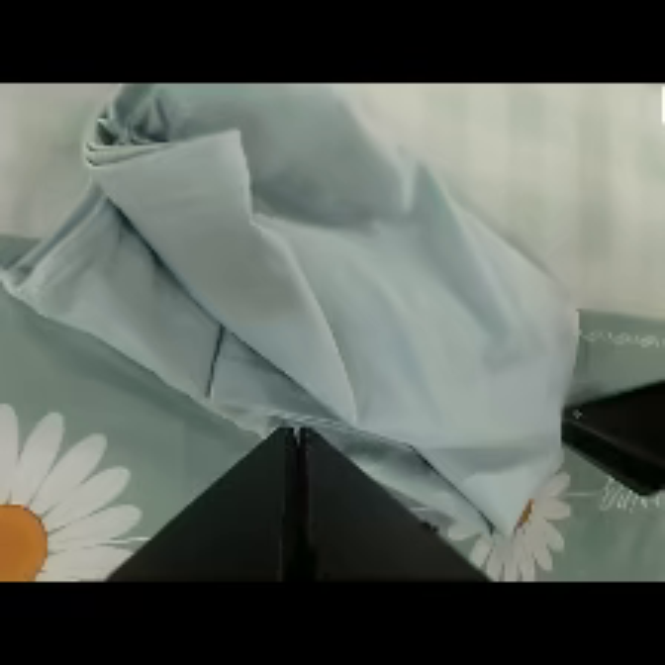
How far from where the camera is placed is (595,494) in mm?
506

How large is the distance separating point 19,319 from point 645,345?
46.3 cm

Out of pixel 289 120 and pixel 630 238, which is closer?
pixel 289 120

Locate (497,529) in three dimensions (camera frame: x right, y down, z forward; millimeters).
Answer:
(115, 115, 439)

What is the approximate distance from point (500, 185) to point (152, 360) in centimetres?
27.6

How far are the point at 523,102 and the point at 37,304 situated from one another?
365mm

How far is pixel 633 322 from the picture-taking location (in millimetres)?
552

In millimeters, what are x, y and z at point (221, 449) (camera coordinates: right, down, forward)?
(-44, 52, 350)

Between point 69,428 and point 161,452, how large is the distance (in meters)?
0.044

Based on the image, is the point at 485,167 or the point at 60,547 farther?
the point at 485,167

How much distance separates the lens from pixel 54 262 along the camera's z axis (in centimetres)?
30.9

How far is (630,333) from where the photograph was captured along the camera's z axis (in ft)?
1.802

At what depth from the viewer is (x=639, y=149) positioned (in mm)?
576

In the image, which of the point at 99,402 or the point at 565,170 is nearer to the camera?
the point at 99,402

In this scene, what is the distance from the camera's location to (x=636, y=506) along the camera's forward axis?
1.742 feet

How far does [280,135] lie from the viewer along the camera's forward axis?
1.180ft

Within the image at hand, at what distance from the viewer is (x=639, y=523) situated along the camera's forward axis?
531mm

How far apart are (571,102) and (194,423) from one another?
382 mm

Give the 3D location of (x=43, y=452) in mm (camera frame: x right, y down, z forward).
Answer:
(-113, 46, 303)

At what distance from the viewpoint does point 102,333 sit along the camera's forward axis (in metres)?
0.320

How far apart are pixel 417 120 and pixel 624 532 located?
13.05 inches
